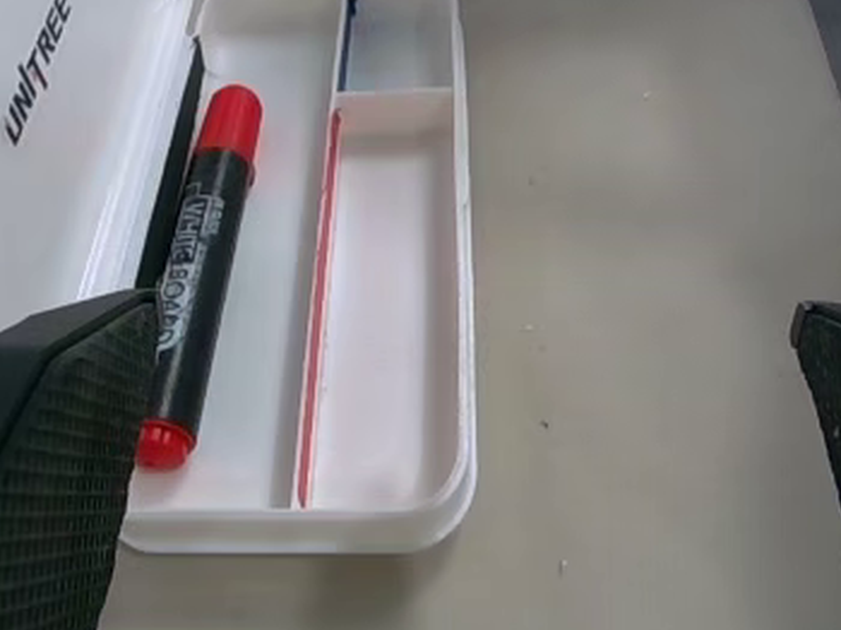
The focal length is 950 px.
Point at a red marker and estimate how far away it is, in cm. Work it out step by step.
Location: (191, 296)
Edge pixels: (165, 271), (226, 284)
Apparent size = sqrt((226 - 165)**2 + (284 - 271)**2) = 62 px
Physical size ~ 1.5 cm
Distance = focal length * physical size / apparent size = 950 * 1.5 / 62 = 23.0 cm
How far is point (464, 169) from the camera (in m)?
0.256
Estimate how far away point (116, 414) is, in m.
0.090
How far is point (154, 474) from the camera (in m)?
0.215
